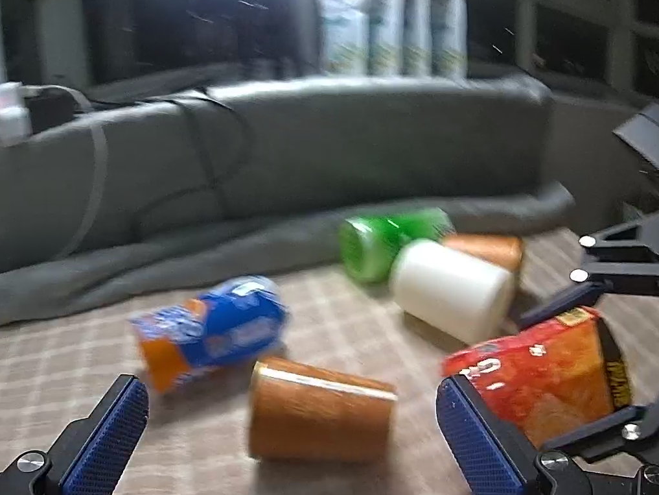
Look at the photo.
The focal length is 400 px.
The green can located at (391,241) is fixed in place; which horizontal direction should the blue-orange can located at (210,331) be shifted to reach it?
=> Right
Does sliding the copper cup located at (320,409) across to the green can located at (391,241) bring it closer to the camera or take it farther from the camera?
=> Farther
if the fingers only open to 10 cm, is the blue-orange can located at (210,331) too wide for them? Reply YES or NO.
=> NO
